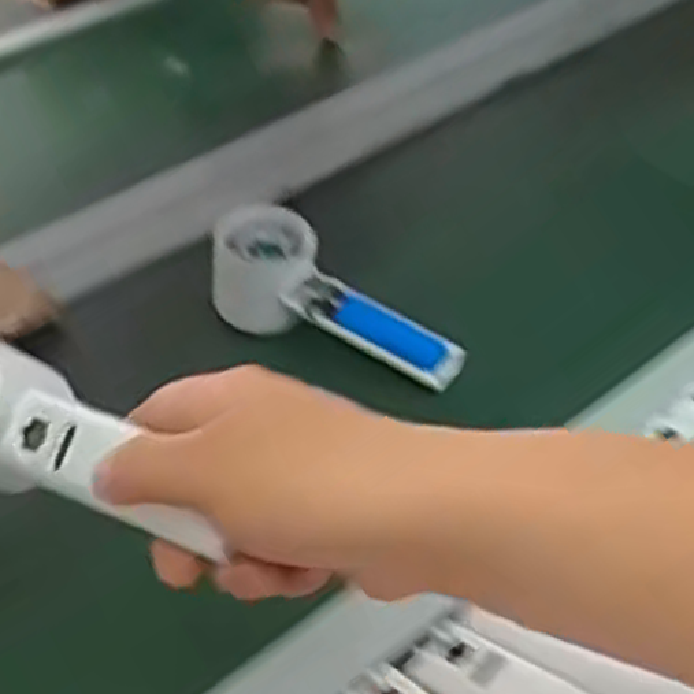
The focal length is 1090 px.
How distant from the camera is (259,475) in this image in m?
0.34

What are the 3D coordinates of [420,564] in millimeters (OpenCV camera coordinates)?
(23, 67, 334)

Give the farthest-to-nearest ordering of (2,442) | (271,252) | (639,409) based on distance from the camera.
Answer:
(639,409) > (271,252) > (2,442)

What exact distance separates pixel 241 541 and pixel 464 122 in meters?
0.74

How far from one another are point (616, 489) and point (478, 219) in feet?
2.47

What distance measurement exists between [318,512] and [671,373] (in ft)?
1.51

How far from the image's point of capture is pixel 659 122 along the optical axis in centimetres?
96.2

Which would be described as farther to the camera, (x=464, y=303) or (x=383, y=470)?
(x=464, y=303)

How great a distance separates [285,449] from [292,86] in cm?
81.3

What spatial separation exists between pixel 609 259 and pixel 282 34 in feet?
1.23

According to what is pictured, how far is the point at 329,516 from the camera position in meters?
0.34

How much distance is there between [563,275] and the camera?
1.04 meters

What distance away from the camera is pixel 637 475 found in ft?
1.04

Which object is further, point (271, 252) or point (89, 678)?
point (89, 678)

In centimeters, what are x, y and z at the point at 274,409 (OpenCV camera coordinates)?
(-2.3, 2.0, 35.0)

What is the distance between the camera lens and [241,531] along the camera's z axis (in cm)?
34.1

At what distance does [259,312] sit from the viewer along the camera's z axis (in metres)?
0.65

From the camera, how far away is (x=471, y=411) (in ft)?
3.53

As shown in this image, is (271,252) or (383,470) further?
(271,252)

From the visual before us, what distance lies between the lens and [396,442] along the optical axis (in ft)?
1.10

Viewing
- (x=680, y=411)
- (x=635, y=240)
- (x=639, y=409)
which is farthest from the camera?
(x=635, y=240)

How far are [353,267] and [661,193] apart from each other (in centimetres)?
29.8

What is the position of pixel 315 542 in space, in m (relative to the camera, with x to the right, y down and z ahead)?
(-0.010, 0.061, 0.336)
